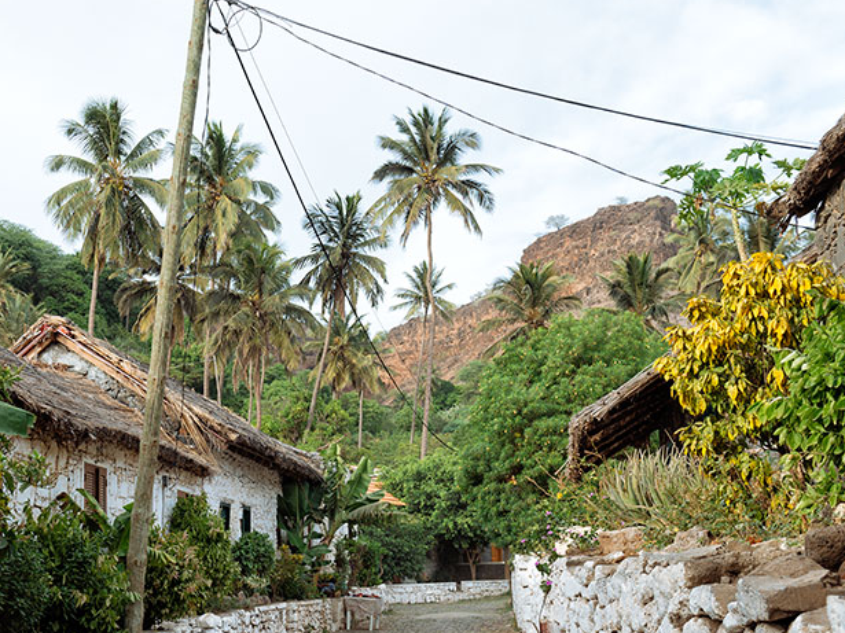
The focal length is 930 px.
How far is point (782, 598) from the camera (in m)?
2.832
